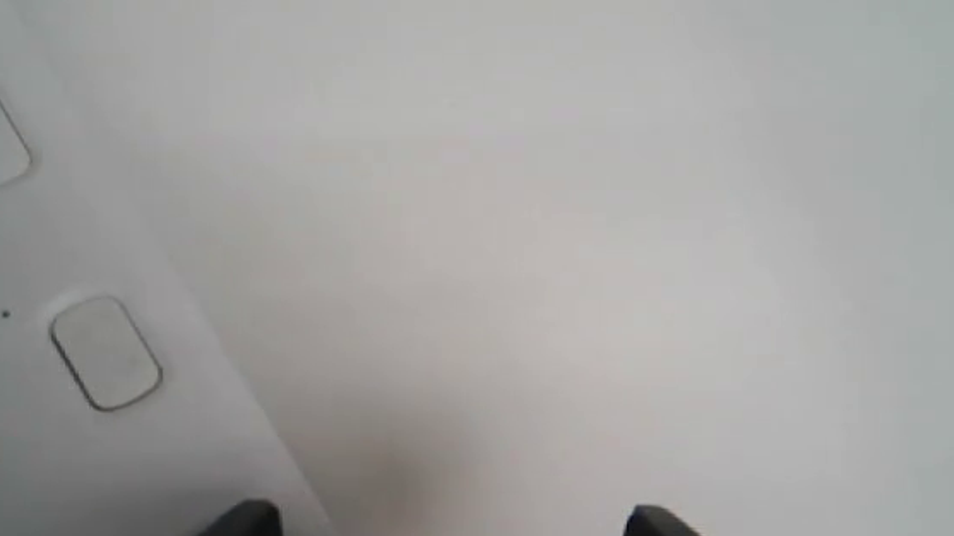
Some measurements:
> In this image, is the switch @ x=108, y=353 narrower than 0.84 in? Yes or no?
Yes.
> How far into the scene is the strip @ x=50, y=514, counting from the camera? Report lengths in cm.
11.7 cm.
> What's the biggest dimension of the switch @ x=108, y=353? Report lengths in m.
0.016 m.
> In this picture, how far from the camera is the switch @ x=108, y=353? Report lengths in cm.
12.4 cm.
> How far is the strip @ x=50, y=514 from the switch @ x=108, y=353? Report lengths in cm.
2.4 cm.
